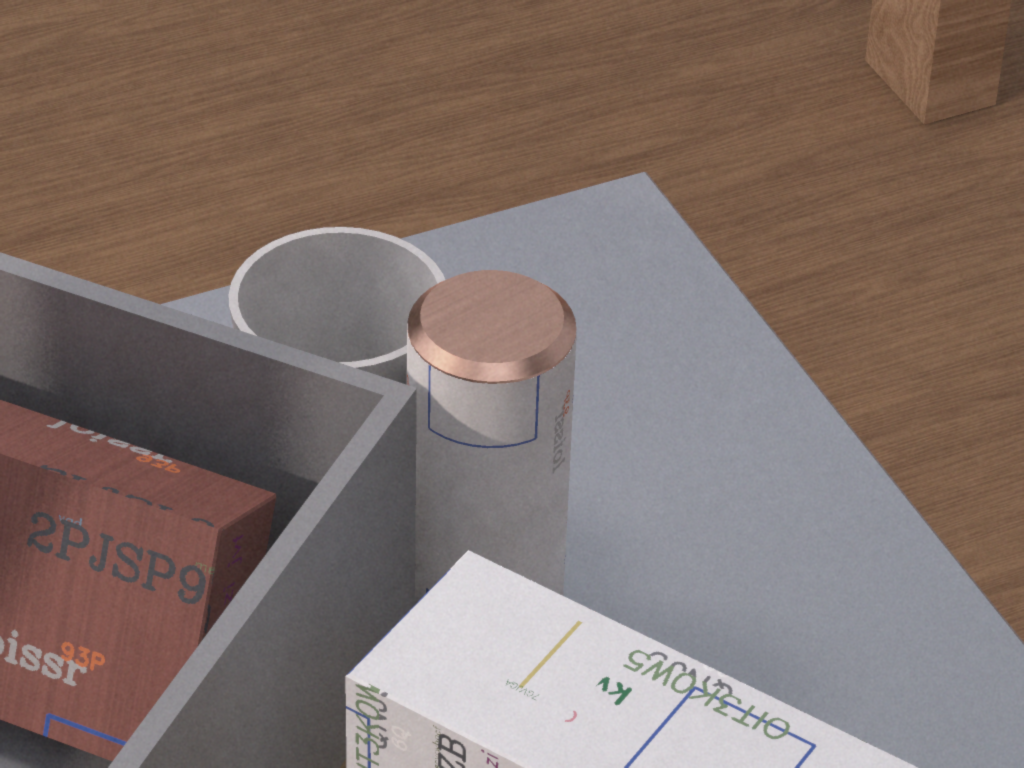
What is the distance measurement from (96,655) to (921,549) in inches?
11.73

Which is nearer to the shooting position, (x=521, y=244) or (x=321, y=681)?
(x=321, y=681)

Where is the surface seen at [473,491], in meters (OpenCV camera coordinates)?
(-0.012, 0.034, 1.054)

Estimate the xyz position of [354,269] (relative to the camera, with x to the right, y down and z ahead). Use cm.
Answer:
(-5.3, -3.8, 112.0)

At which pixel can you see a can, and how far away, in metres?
[492,425], 1.035 metres

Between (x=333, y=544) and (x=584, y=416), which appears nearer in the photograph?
(x=333, y=544)

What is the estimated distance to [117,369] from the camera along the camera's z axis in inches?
42.44

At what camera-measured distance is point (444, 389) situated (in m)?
1.030

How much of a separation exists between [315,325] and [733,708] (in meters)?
0.292

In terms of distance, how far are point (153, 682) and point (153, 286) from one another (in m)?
1.287

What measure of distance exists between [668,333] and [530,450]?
20.7 centimetres

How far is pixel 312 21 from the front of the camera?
8.359ft

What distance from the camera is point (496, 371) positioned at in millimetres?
1023

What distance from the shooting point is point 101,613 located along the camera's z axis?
1038mm

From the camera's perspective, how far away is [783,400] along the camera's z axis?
3.990ft

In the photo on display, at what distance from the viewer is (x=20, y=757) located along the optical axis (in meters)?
1.072

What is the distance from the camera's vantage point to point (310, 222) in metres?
2.364

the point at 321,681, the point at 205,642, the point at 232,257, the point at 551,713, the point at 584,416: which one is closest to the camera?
the point at 551,713
